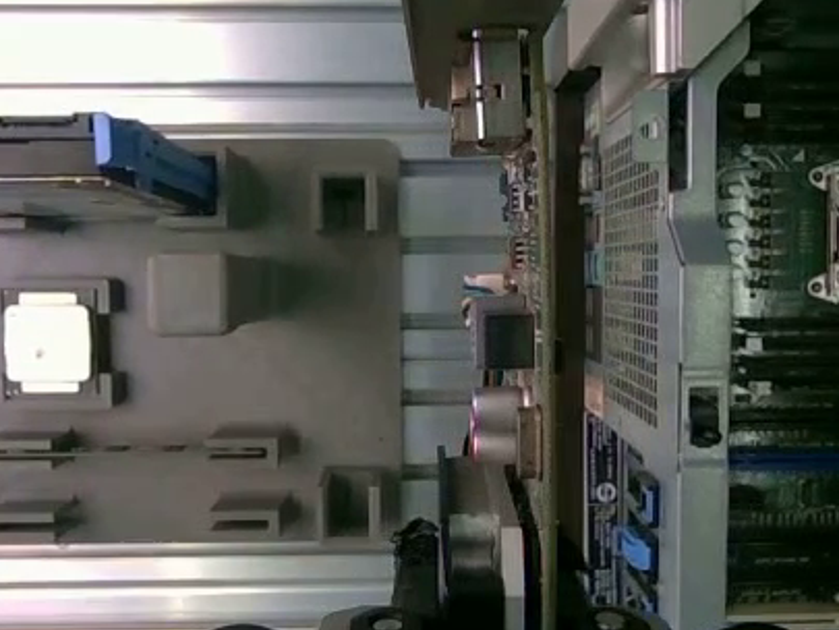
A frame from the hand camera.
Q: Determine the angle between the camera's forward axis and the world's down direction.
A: 3 degrees
